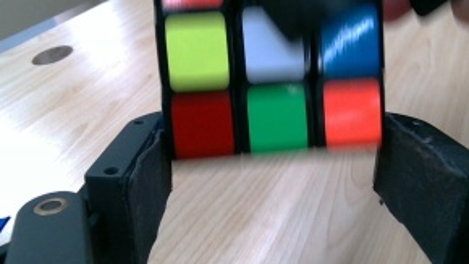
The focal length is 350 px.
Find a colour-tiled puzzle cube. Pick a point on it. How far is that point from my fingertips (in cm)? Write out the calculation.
Where the fingertips would meet: pixel (268, 154), depth ≈ 11.4 cm
Colour-tiled puzzle cube: pixel (266, 94), depth ≈ 10.1 cm
Ahead = object depth - fingertip depth = 10.1 - 11.4 = -1.3 cm
Right of the fingertips ≈ -0.2 cm
Down from the fingertips ≈ -1.8 cm
Distance = sqrt(ahead^2 + right^2 + down^2) = sqrt((-1.3)^2 + (-0.2)^2 + (-1.8)^2) = 2.2 cm
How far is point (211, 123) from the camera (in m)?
0.103
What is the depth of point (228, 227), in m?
0.200
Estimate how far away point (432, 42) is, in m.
0.330
